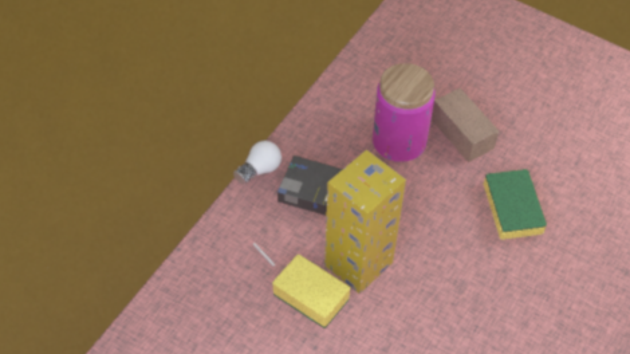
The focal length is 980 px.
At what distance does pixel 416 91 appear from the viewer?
1437 mm

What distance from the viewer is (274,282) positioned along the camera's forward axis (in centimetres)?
136.6

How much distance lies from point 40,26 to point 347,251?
169.8 cm

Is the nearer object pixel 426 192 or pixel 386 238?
pixel 386 238

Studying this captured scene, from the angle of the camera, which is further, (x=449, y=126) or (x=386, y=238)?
(x=449, y=126)

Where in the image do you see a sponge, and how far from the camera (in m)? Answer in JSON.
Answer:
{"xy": [311, 291], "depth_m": 1.358}

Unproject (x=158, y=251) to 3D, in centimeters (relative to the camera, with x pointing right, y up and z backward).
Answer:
(-36.7, -17.6, -233.5)

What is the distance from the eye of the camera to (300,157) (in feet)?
4.937

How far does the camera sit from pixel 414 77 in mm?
1454

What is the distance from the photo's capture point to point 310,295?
1354 millimetres

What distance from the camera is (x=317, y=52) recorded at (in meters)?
2.717

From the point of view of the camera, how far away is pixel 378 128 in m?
1.498

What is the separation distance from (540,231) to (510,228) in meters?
0.053

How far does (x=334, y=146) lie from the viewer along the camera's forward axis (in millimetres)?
1554

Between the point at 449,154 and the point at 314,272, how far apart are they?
0.324 metres

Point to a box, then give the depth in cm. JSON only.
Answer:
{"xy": [362, 220], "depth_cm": 125.1}

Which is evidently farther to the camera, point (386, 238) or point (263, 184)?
point (263, 184)

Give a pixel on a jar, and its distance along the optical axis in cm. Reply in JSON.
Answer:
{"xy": [402, 111], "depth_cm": 143.8}

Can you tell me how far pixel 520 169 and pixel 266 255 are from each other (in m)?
0.415

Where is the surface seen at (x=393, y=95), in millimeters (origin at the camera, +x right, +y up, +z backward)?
(114, 118, -1432)
